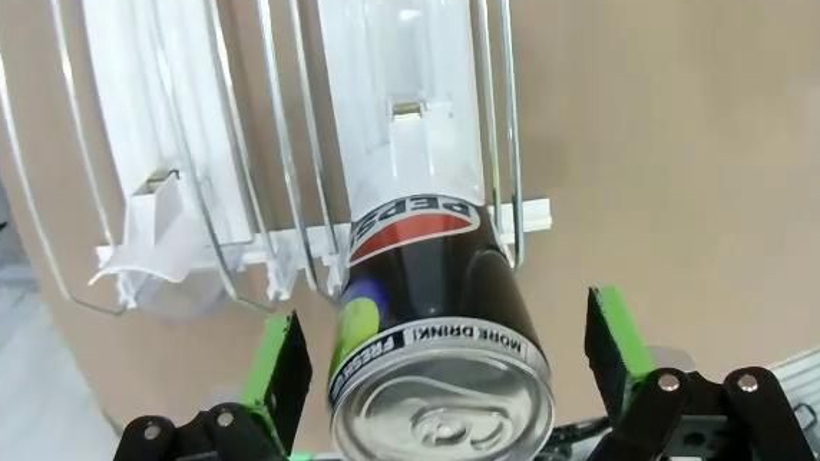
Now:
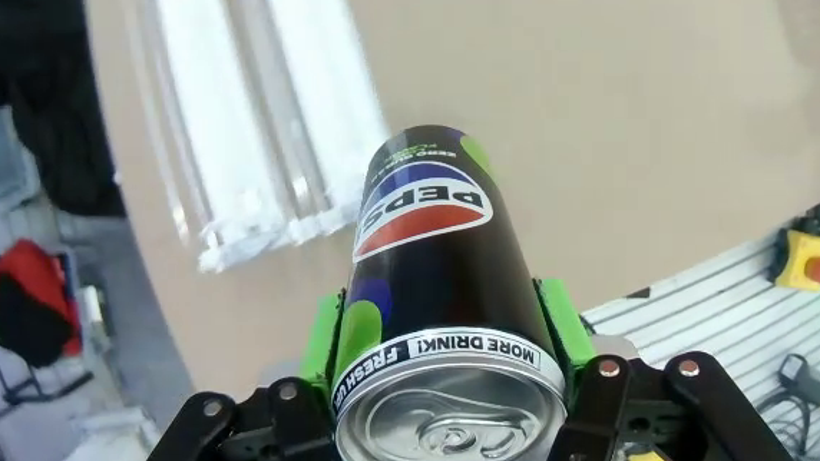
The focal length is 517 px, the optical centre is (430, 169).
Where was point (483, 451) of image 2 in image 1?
moved
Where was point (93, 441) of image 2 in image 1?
[3, 294]
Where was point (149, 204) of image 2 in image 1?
[17, 146]
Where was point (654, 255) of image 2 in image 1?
[774, 341]
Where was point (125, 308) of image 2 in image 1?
hidden
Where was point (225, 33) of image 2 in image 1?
out of view
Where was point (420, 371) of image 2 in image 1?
moved
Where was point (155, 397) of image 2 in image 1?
hidden
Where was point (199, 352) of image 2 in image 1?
[103, 376]
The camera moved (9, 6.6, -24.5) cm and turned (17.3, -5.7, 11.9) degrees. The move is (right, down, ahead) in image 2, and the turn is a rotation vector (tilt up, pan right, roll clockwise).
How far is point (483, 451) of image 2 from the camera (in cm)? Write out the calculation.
Match in image 1: it moved, so can't triangulate
Estimated depth ≈ 10.6 cm
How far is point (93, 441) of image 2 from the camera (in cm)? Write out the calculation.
Match in image 1: (3, 294)
Lens distortion: too large to triangulate
Estimated depth ≈ 136.7 cm
